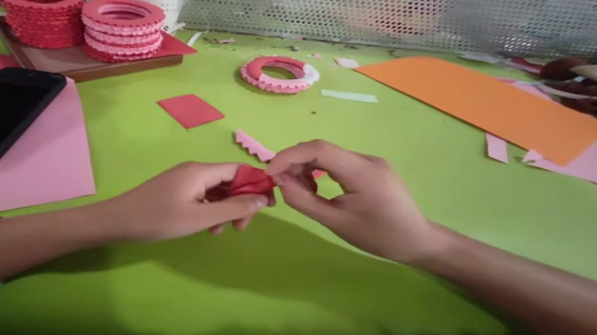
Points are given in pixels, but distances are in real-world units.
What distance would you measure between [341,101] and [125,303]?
1.296ft

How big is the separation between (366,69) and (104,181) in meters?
0.497

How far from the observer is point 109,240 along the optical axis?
0.164m

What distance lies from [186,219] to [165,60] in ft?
1.222

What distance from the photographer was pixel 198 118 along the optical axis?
1.119 ft

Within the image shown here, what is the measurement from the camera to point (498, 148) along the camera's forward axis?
46.1 centimetres

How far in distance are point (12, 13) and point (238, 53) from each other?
35.7 cm

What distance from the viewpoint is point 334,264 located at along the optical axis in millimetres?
240

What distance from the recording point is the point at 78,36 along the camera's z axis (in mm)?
353

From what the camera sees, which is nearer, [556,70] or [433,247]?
[433,247]

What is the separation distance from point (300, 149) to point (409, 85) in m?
0.443

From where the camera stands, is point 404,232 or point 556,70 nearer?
point 404,232

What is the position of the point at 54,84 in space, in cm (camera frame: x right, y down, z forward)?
(-27.0, -12.1, 27.0)

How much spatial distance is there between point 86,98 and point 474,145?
48.4cm

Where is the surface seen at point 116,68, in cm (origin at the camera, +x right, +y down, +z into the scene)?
(-25.2, -18.5, 36.1)

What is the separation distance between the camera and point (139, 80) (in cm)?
36.9

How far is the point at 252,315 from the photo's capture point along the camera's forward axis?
0.210m

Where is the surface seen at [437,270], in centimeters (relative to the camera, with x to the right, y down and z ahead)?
(7.2, 7.4, 21.8)

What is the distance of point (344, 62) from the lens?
0.575m

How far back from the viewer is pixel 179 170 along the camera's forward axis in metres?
0.190
